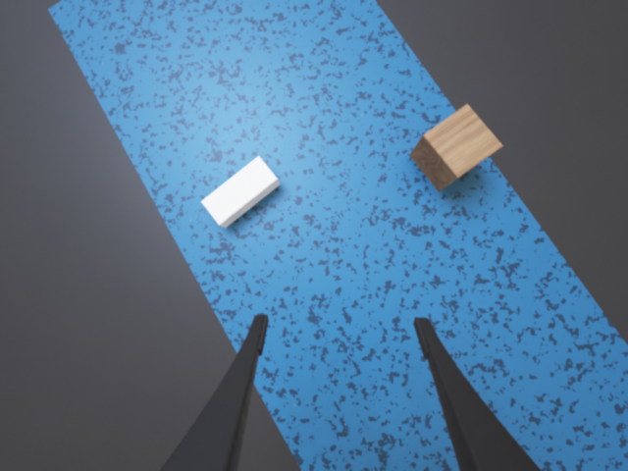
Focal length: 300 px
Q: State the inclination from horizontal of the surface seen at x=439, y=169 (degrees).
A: 90°.
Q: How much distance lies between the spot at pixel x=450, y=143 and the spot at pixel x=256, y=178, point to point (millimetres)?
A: 139 millimeters.
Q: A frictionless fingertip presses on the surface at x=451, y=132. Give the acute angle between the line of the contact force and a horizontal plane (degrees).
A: 90°.
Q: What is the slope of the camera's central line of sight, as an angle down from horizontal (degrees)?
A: 83°.
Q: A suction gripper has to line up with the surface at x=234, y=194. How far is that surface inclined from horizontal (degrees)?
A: 0°.
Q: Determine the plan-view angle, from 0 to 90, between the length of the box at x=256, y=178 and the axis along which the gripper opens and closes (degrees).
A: 39°.
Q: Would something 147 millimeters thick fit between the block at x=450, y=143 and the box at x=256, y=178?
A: Nope.
